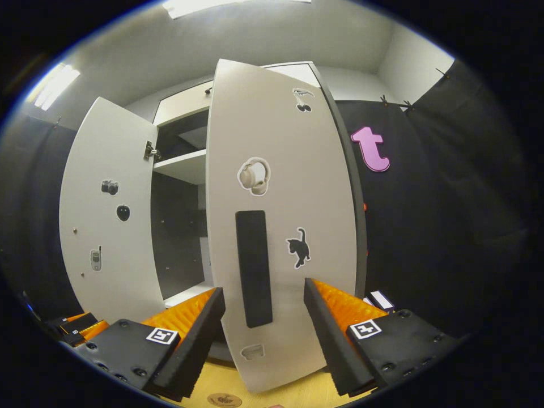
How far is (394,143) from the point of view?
30.64 inches

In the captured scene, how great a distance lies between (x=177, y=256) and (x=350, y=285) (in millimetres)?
518

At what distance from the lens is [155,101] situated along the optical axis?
4.262ft

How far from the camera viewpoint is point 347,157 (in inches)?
12.64

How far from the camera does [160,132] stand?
18.05 inches

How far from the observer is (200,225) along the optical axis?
692 mm

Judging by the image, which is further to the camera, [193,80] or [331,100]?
[193,80]

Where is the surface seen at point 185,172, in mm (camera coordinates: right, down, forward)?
(-271, -115, 518)

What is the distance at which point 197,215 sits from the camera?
0.684 metres

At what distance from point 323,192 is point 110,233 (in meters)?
0.437

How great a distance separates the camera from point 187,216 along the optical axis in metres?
0.617

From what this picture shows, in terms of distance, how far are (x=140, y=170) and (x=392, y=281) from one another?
1157 mm

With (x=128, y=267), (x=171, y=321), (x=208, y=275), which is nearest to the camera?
(x=171, y=321)

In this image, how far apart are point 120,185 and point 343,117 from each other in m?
1.050

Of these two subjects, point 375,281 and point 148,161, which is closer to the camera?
point 148,161

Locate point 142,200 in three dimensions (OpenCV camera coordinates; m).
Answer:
(-0.339, -0.013, 0.388)

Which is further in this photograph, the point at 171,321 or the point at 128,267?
the point at 128,267

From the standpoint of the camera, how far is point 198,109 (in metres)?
0.417

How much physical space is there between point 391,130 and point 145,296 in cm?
134.5

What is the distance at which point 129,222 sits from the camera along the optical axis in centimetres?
33.4

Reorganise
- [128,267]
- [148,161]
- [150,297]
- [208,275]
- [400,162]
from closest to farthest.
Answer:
[128,267]
[150,297]
[148,161]
[208,275]
[400,162]

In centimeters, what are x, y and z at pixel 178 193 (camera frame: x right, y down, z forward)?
(-32.4, -4.3, 57.2)

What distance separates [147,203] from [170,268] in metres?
0.246
